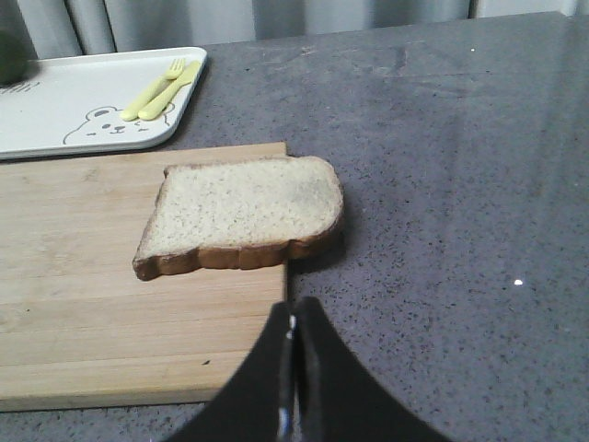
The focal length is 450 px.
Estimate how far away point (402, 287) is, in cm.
29.0
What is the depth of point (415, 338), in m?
0.260
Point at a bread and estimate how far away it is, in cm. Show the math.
Location: (252, 214)
Edge pixels: (147, 224), (342, 203)
Size in the image = √((342 - 147)² + (224 - 203)²) = 196 px
Physical size ≈ 13.6 cm
Depth = focal length × physical size / size in the image = 450 × 13.6 / 196 = 31.2 cm
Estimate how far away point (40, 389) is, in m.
0.241
